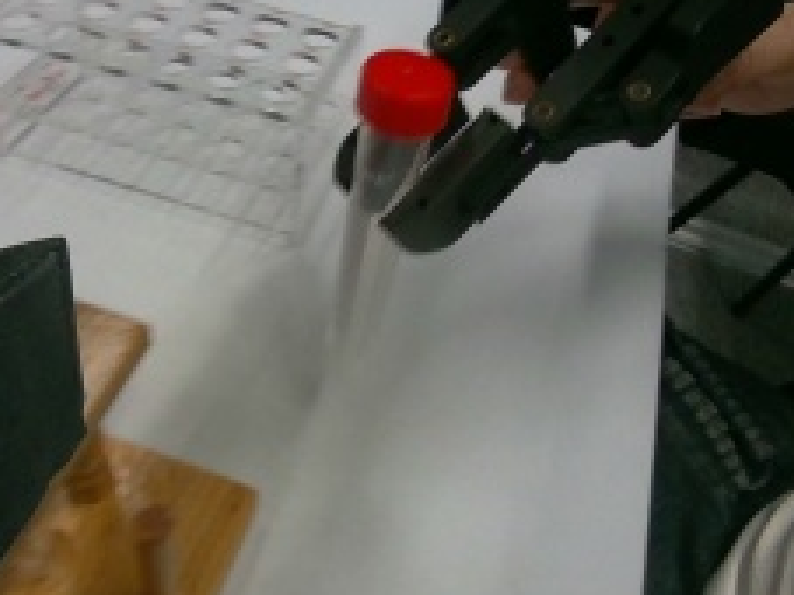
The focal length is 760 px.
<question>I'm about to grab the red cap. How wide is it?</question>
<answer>Approximately 21 mm.</answer>
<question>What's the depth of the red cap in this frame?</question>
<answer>Approximately 165 mm.</answer>
